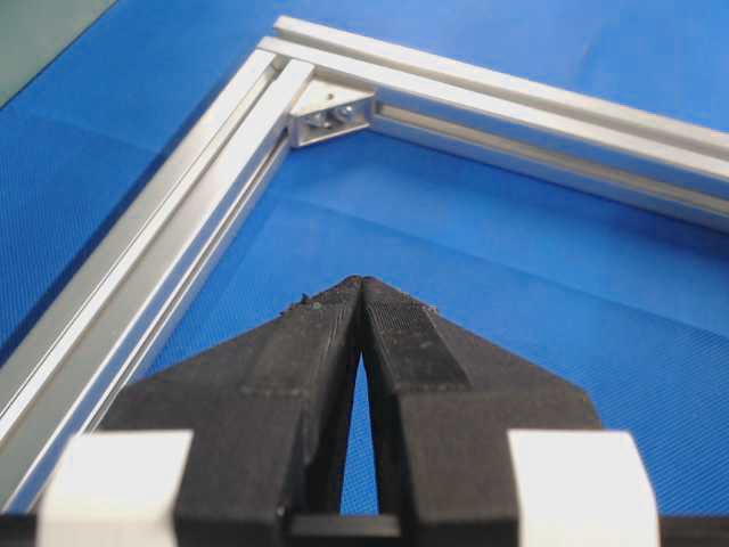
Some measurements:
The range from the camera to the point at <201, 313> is 25.4cm.
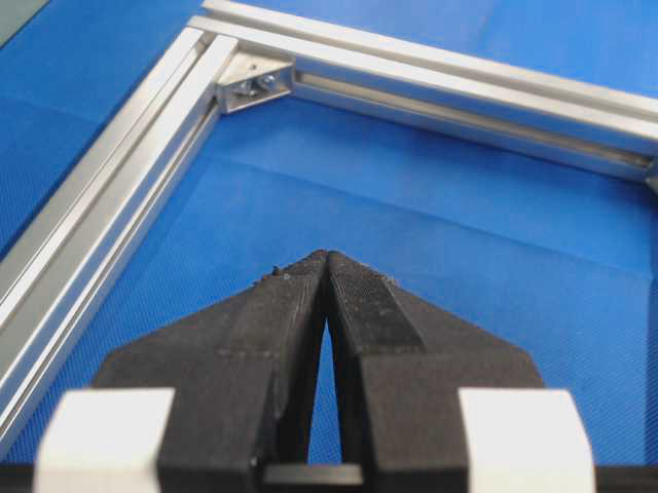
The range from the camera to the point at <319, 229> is 27.5cm.
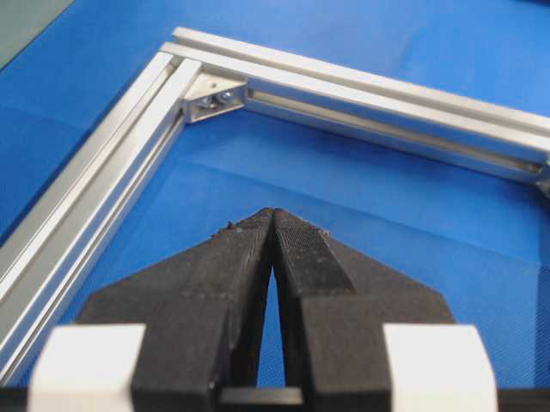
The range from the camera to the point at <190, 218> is 27.5cm.
